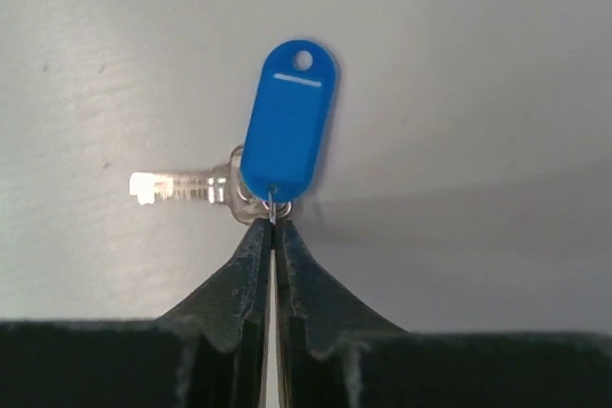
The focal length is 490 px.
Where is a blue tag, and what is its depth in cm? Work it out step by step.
Position in the image: (296, 87)
Endpoints: (271, 192), (307, 41)
Size in the image = √((307 − 271)² + (192 − 41)²) = 155 px
True size ≈ 4.6 cm
Depth = focal length × true size / size in the image = 490 × 4.6 / 155 = 14.5 cm
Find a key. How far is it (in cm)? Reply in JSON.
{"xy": [214, 185], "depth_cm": 15.7}
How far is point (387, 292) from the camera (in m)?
0.15
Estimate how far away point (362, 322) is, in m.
0.07
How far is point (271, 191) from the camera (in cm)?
14.9
